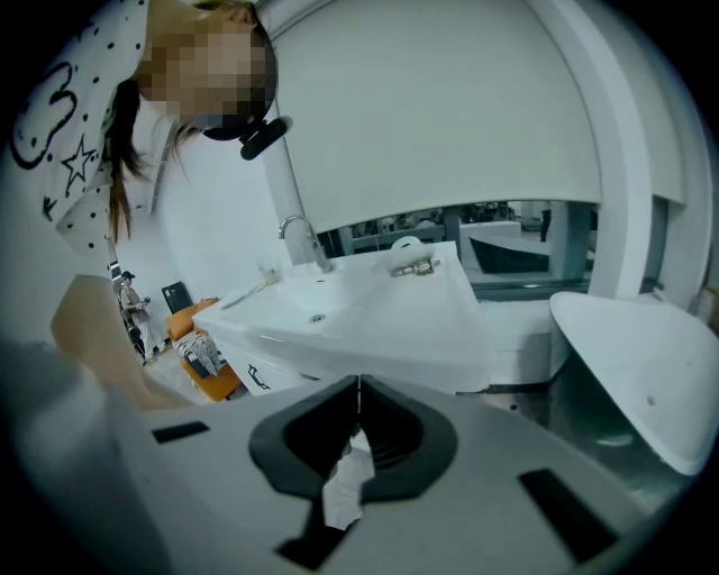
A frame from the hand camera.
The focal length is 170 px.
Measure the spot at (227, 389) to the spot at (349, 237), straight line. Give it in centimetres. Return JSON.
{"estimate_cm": 150.1}

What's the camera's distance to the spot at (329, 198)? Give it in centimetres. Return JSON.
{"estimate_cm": 80.9}

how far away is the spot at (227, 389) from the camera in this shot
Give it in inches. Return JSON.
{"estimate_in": 33.7}

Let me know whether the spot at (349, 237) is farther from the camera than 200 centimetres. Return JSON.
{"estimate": false}

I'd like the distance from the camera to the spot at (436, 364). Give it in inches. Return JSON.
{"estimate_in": 6.6}

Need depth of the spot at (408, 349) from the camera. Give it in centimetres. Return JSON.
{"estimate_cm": 19.4}

